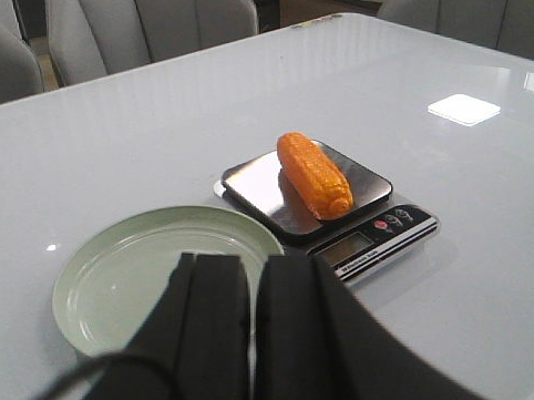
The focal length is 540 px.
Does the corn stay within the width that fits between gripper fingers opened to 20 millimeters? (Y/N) N
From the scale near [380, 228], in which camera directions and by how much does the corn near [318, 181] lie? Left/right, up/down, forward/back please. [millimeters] 61 millimeters to the left, 46 millimeters up and 19 millimeters back
